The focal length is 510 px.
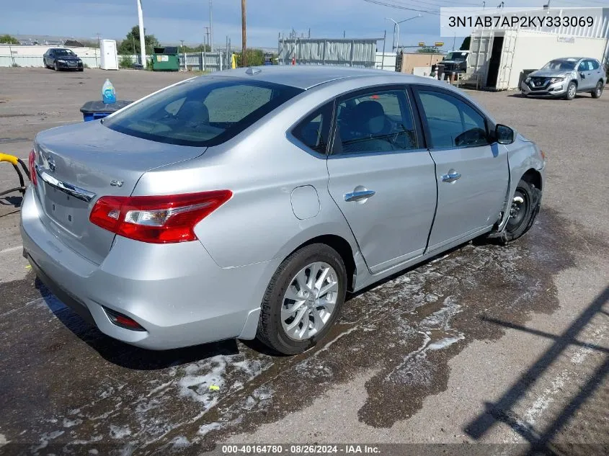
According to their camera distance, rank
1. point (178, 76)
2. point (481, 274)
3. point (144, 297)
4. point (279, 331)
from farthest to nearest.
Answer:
point (178, 76)
point (481, 274)
point (279, 331)
point (144, 297)

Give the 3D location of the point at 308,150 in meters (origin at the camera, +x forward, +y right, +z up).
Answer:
(2.96, 0.02, 0.45)

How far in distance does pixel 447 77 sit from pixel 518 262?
26.4 meters

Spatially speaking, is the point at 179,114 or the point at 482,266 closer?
the point at 179,114

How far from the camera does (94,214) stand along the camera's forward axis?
256 centimetres

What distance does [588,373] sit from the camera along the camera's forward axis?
3.16m

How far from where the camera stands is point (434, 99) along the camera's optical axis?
398 centimetres

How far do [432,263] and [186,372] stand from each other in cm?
260

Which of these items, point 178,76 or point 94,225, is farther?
point 178,76

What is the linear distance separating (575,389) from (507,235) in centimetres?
242

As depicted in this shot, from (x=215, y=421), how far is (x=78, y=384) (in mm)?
856

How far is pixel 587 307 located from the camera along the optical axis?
404cm

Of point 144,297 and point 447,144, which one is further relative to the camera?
point 447,144

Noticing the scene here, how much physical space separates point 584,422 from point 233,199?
220 cm

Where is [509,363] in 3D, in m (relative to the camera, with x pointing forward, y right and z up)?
(3.25, 1.30, -0.86)

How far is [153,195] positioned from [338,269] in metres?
1.31

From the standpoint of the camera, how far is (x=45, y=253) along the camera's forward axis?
115 inches

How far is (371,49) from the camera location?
30422 mm

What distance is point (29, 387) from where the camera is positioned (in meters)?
2.84

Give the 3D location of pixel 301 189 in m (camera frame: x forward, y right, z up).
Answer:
(2.84, -0.02, 0.22)

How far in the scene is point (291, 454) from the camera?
2.46 metres

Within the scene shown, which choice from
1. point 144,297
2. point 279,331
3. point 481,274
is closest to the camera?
point 144,297

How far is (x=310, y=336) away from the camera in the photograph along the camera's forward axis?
321 cm
